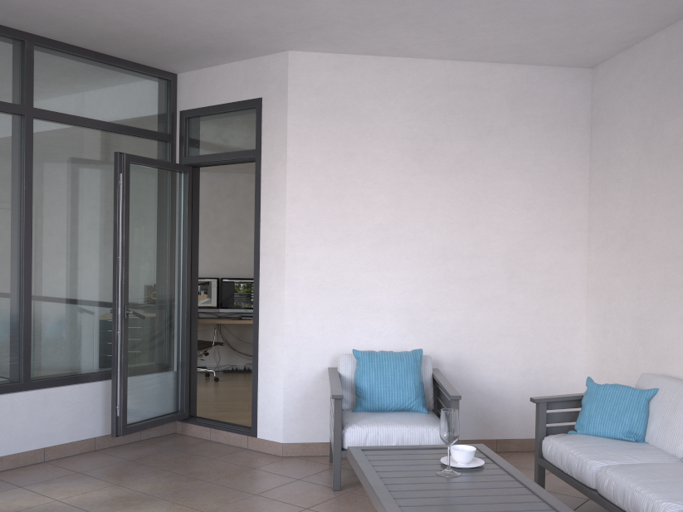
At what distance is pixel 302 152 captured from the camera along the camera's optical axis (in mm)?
5285

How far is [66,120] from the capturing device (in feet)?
17.1

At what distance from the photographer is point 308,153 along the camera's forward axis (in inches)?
208

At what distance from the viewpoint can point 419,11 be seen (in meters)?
4.41

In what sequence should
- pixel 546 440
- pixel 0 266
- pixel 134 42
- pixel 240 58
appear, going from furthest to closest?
pixel 240 58 > pixel 134 42 > pixel 0 266 > pixel 546 440

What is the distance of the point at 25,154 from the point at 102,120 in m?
0.69

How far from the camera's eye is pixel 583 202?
18.3 ft

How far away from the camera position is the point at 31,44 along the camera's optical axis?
4998 mm

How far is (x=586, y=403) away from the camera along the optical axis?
434cm

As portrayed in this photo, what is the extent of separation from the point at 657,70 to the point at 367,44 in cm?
190

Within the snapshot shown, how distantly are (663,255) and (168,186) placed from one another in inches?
140

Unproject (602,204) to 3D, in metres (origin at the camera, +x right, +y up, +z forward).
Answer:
(1.91, 0.37, 5.36)

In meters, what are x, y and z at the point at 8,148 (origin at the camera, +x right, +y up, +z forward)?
(-2.19, 0.70, 4.89)

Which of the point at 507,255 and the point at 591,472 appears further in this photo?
the point at 507,255

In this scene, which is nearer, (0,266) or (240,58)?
(0,266)

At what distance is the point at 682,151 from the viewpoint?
4.41 m

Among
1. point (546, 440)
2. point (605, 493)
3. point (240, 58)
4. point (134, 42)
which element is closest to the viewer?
point (605, 493)

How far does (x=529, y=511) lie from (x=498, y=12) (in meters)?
2.94

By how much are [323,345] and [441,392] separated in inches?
35.6

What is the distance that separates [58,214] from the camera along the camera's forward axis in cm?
518

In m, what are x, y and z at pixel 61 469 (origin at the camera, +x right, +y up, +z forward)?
(-1.85, -1.41, 4.85)

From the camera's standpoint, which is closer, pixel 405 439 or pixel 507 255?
pixel 405 439

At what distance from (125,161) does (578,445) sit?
352 cm
